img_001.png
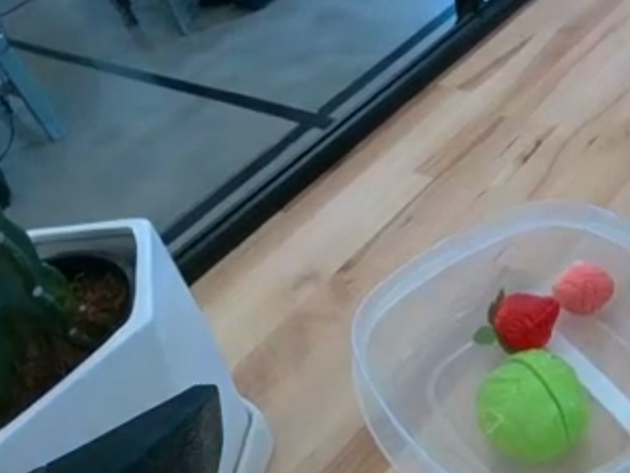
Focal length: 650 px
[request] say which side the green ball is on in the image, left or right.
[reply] Right
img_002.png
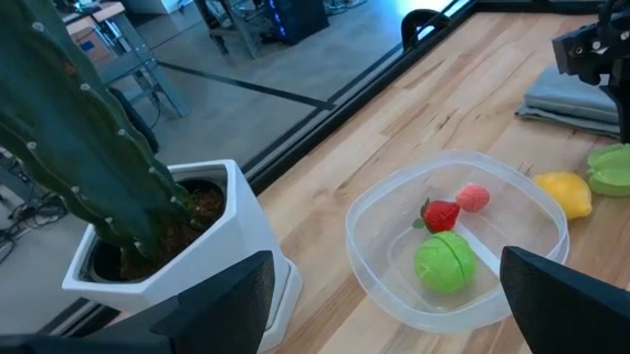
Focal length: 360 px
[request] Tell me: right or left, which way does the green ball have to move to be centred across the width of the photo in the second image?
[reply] Left
